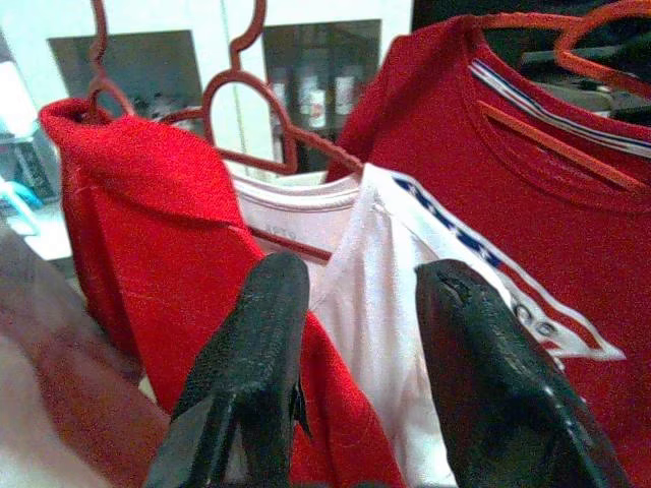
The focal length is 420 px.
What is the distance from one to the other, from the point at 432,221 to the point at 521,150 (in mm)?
116

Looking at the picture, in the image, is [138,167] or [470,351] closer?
[470,351]

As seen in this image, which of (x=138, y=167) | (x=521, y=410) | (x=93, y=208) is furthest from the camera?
(x=93, y=208)

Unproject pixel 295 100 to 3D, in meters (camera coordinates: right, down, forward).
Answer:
(-0.072, -0.329, 0.909)

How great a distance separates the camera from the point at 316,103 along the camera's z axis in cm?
91.6

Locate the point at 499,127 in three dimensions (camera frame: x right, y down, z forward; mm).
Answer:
(134, -95, 320)

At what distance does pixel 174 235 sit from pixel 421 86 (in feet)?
0.750

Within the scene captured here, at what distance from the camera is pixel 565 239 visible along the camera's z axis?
31.5 centimetres

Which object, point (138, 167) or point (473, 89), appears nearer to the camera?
point (138, 167)

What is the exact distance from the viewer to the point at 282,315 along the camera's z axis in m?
0.074

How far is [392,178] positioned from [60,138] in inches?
7.83

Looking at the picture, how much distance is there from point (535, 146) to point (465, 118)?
5.7 cm

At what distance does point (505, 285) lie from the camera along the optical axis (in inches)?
13.38

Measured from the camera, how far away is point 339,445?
24.2cm

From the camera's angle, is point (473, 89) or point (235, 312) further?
point (473, 89)

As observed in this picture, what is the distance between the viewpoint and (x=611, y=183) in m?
0.290

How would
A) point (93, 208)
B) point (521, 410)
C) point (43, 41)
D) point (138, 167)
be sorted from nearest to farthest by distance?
point (521, 410), point (138, 167), point (93, 208), point (43, 41)

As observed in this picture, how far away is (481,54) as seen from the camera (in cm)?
30.7

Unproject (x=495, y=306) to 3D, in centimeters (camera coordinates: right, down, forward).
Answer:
(3.0, 1.0, 7.5)

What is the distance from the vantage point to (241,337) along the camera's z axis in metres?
0.068

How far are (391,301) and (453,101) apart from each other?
17.3cm

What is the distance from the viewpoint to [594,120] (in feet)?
0.922
